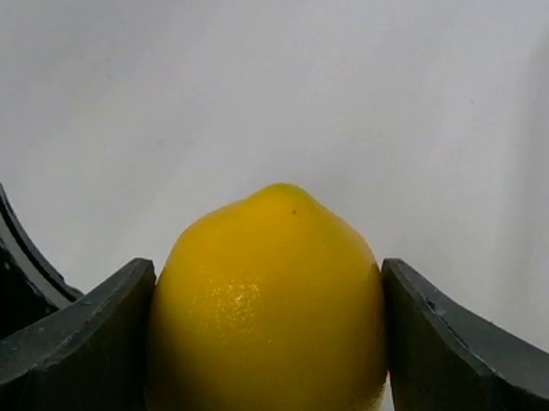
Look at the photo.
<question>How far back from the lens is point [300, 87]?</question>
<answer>39.3 cm</answer>
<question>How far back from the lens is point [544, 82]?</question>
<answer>35.0 cm</answer>
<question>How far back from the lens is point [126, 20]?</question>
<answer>47.3 cm</answer>
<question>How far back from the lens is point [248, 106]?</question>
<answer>39.5 cm</answer>
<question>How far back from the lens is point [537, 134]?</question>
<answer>33.3 cm</answer>
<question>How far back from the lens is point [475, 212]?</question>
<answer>31.9 cm</answer>
